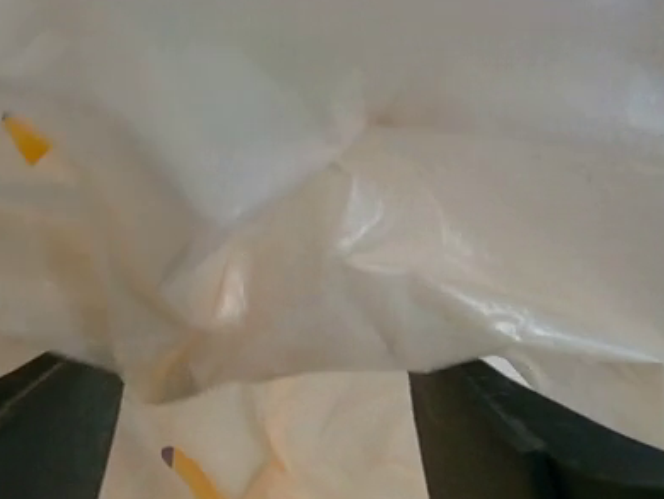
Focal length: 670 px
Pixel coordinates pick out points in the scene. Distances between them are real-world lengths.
So how far is the spot at pixel (80,167) from the spot at pixel (273,68)? Answer in a sentence. -> The spot at pixel (80,167) and the spot at pixel (273,68) sit about 8.2 centimetres from each other.
Compare the depth of the spot at pixel (80,167) and the spot at pixel (273,68). Which is farther? Answer in a sentence. -> Comparing the spot at pixel (273,68) and the spot at pixel (80,167), the more distant object is the spot at pixel (273,68).
Tell me how far into the scene the spot at pixel (540,482) sits, measured from the camera. Answer in a sentence. -> The photo places the spot at pixel (540,482) at a depth of 7.5 centimetres.
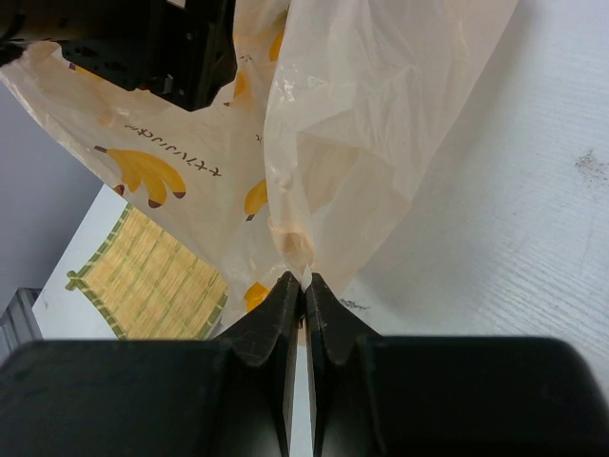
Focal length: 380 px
So how far is the spot at pixel (190,94) from the spot at pixel (104,35)? Answer in a sentence. -> The spot at pixel (190,94) and the spot at pixel (104,35) sit about 4.9 centimetres from each other.
Compare the depth of the spot at pixel (104,35) and the spot at pixel (536,188). Which is farther? Answer in a sentence. -> Comparing the spot at pixel (536,188) and the spot at pixel (104,35), the more distant object is the spot at pixel (536,188).
Tell me how far into the scene the spot at pixel (190,94) sits, measured from the camera. Answer in a sentence. -> The photo places the spot at pixel (190,94) at a depth of 20.5 centimetres.
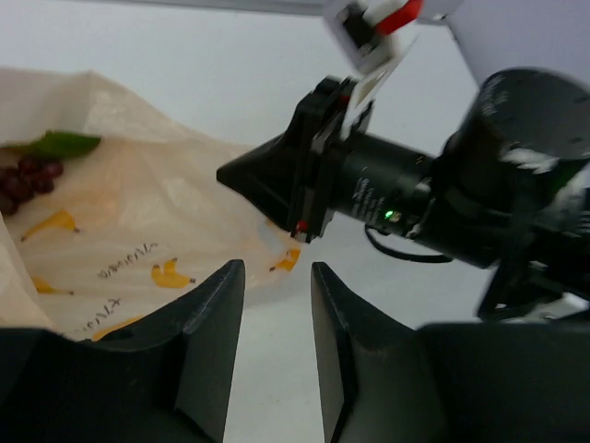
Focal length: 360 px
So how far is the spot at pixel (313,420) from the spot at pixel (75,70)? Answer in a sentence. -> The spot at pixel (313,420) and the spot at pixel (75,70) sit about 54.3 centimetres from each other.
Compare the depth of the spot at pixel (295,413) and the spot at pixel (534,153). Which is farther? Answer in a sentence. -> Comparing the spot at pixel (534,153) and the spot at pixel (295,413), the more distant object is the spot at pixel (295,413).
Tell me how far into the scene the spot at pixel (383,208) sits, measured from the camera. Answer in a sentence. -> The photo places the spot at pixel (383,208) at a depth of 21.8 centimetres.
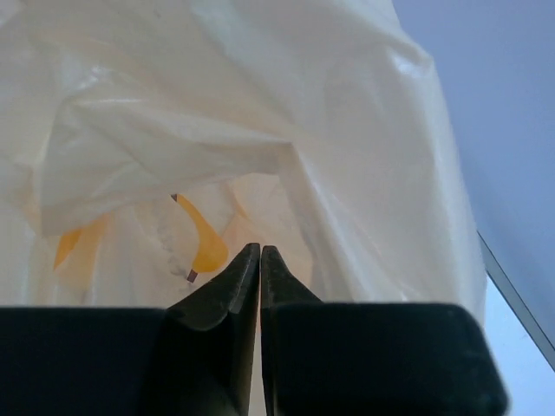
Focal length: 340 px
So how far is the spot at pixel (353,189) from the spot at pixel (133,116)? Answer in a sentence. -> The spot at pixel (353,189) and the spot at pixel (133,116) sit about 16.2 centimetres from each other.
Compare the depth of the spot at pixel (263,226) and the spot at pixel (72,122). Which is farther? Answer in a sentence. -> Comparing the spot at pixel (72,122) and the spot at pixel (263,226), the more distant object is the spot at pixel (263,226).
Tell me how far into the scene the spot at pixel (73,293) sits, measured from the camera. Answer in a sentence. -> The photo places the spot at pixel (73,293) at a depth of 18.7 centimetres.
